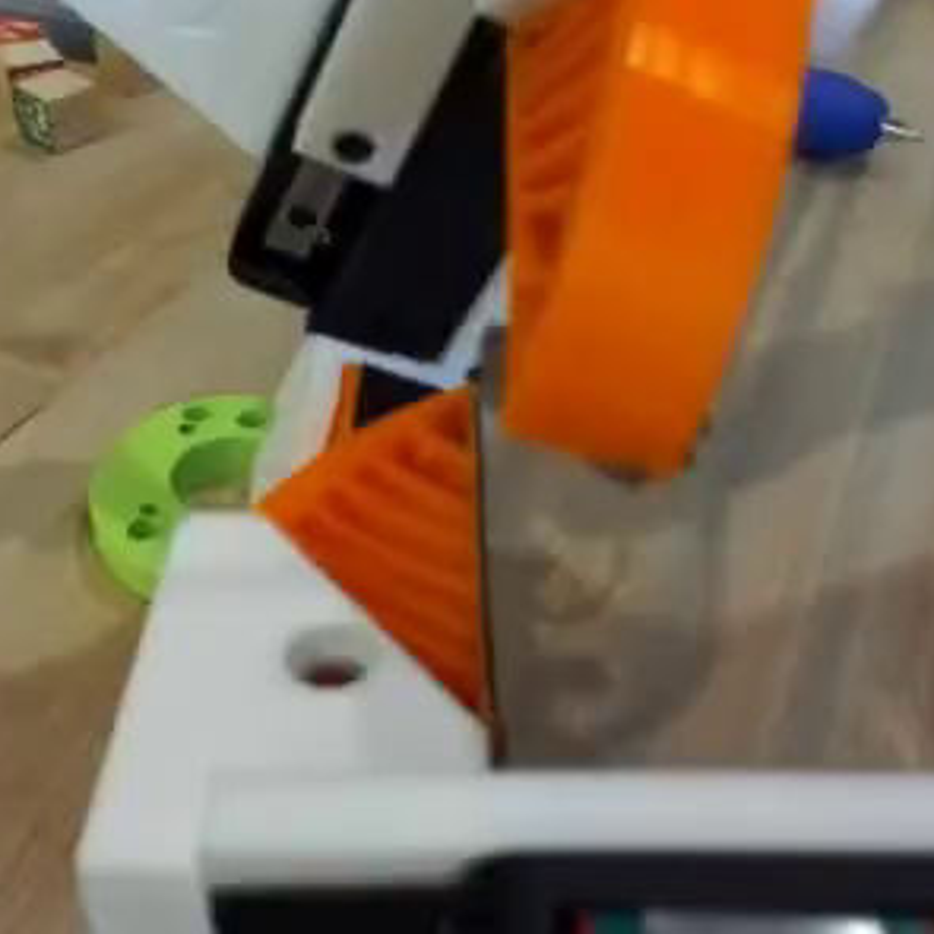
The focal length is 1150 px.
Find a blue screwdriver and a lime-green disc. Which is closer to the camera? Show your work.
Blue screwdriver: at (843, 109), depth: about 61.6 cm
Lime-green disc: at (182, 473), depth: about 38.4 cm
Compare the depths: 38.4 < 61.6
Answer: lime-green disc
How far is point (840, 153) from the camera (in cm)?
63.1
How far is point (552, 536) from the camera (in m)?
0.40
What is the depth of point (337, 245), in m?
0.21
